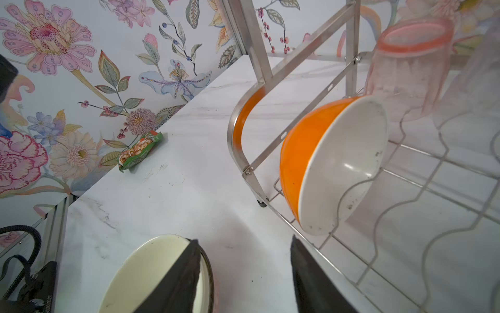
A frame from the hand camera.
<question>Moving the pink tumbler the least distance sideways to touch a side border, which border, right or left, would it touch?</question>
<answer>right</answer>
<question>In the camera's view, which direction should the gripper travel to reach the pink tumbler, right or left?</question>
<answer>right</answer>
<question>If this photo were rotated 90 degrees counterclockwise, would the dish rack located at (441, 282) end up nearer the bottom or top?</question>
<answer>top</answer>
